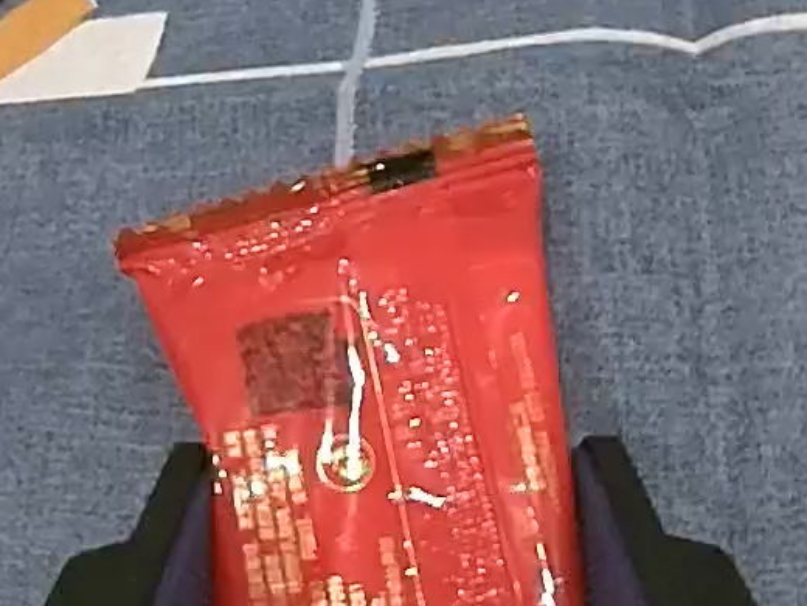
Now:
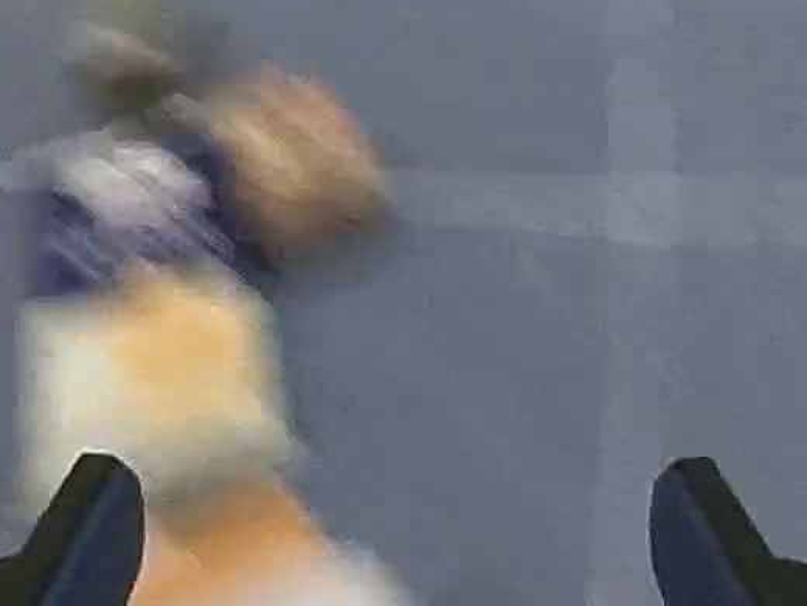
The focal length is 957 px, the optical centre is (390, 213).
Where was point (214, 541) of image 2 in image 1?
[4, 38]
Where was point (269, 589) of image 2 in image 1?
[49, 60]
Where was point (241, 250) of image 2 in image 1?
out of view
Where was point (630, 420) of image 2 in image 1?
out of view
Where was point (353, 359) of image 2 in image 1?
out of view
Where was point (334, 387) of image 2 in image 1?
out of view
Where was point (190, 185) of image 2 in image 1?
out of view
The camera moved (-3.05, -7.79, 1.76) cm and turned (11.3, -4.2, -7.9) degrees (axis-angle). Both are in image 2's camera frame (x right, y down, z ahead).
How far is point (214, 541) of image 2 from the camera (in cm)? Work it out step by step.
In image 1: (4, 38)
Lens distortion: too large to triangulate
Depth by eye ≈ 19.1 cm
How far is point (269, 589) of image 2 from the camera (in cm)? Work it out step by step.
In image 1: (49, 60)
Lens distortion: too large to triangulate
Depth by eye ≈ 18.2 cm
